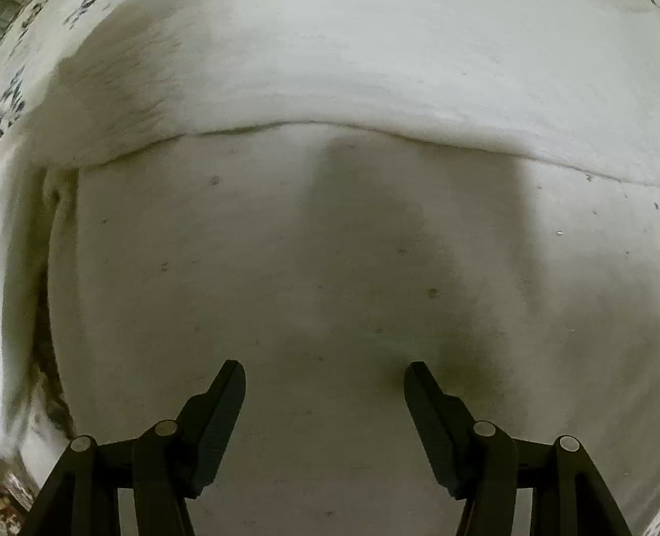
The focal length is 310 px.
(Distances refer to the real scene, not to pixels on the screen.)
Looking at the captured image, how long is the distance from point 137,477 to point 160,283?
3.73 inches

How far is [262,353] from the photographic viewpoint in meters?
0.125

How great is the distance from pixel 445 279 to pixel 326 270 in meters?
0.050

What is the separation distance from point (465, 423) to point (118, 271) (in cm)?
15.7

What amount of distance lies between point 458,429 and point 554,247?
0.106 m

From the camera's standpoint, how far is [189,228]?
0.126 meters

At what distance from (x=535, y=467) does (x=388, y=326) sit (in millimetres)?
79

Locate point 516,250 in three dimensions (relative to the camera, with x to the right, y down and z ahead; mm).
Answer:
(85, -9, 124)

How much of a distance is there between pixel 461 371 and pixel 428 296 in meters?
0.036

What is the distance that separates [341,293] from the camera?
0.406 feet

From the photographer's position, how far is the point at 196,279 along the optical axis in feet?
0.409

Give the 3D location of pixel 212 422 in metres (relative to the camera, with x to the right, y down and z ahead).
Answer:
(-0.033, 0.042, 0.074)

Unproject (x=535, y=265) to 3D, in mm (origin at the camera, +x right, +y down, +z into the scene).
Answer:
(96, -2, 123)

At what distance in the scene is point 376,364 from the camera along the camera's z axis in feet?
0.406

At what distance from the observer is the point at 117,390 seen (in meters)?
0.120

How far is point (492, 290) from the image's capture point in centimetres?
12.2

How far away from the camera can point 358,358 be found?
124 millimetres

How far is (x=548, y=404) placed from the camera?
0.115m
